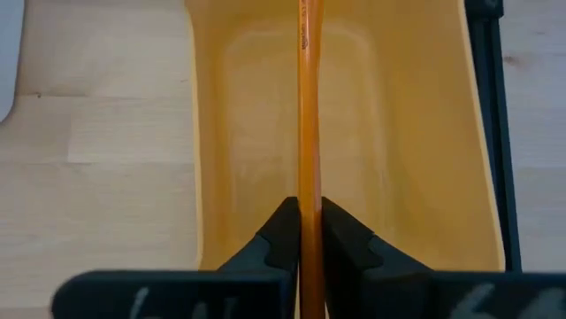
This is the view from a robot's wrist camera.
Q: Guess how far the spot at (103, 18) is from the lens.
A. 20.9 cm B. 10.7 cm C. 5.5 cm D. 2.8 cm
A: A
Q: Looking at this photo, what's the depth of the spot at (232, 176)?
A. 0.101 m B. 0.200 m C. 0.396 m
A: B
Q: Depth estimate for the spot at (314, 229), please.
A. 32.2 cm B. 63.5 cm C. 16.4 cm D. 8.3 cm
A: D
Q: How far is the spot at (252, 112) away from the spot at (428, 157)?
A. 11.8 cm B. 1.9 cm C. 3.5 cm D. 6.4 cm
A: A
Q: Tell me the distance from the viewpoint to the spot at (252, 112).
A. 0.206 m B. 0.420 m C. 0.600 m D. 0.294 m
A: A
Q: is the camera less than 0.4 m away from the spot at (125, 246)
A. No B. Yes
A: B
